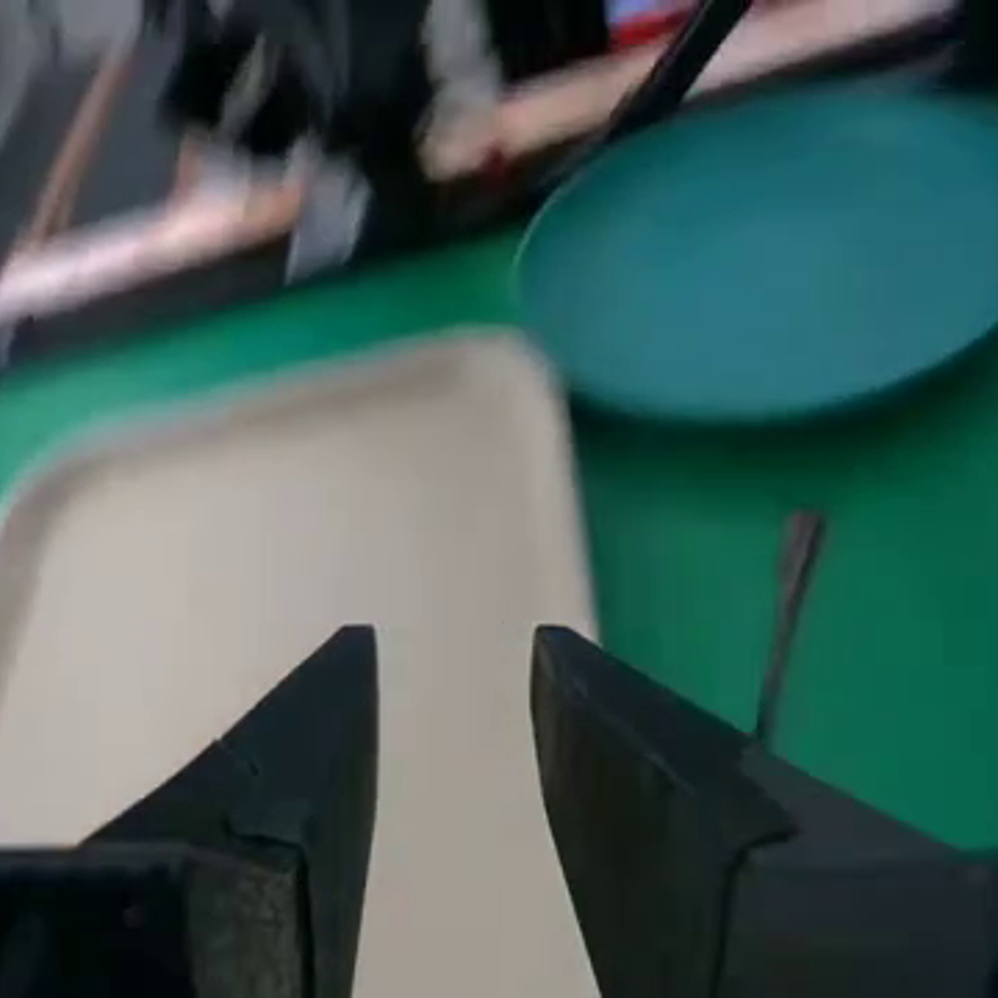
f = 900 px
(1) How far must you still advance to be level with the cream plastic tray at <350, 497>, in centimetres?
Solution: 38.4 cm.
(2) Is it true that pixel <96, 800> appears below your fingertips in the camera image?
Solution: Yes.
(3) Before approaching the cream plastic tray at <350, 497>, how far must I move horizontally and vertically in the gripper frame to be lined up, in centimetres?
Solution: 2.5 cm to the left and 11.4 cm down.
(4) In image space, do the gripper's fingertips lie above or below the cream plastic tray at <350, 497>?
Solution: Below.
